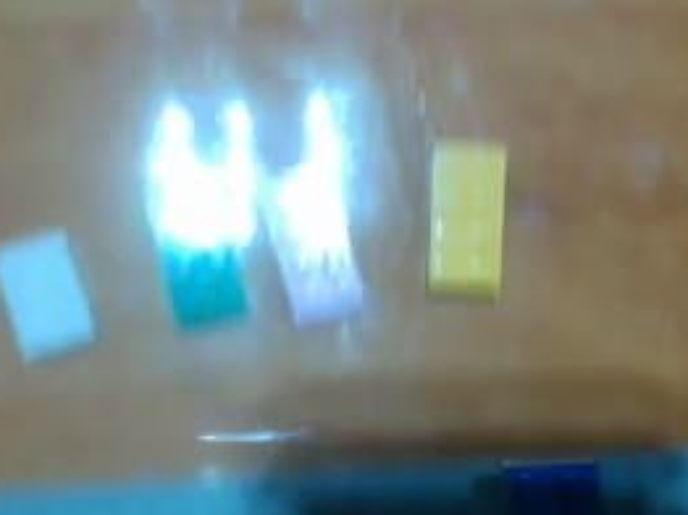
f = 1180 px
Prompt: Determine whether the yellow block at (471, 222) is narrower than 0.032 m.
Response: Yes

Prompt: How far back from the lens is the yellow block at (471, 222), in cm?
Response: 26.3 cm or so.

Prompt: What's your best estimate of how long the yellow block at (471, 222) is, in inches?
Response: 1.4 in.

